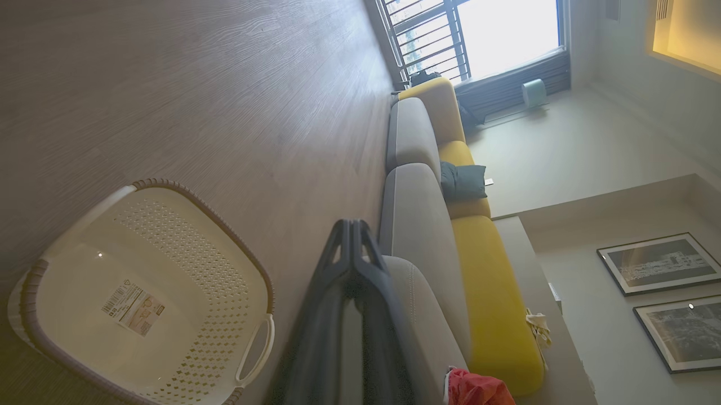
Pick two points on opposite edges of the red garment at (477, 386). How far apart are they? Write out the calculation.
Real size ≈ 12.5 cm
Endpoints: (448, 386), (506, 386)
Size in pixels = 506 − 448 = 58 px
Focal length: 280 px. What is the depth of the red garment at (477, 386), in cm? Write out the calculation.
Distance from the camera = focal length × real size / size in pixels = 280 × 12.5 / 58 = 60.3 cm
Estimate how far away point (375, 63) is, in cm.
264.2
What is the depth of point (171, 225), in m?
0.420
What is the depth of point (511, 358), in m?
1.228
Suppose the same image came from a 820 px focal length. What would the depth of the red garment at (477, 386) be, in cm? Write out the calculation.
Distance from the camera = focal length × real size / size in pixels = 820 × 12.5 / 58 = 176.7 cm
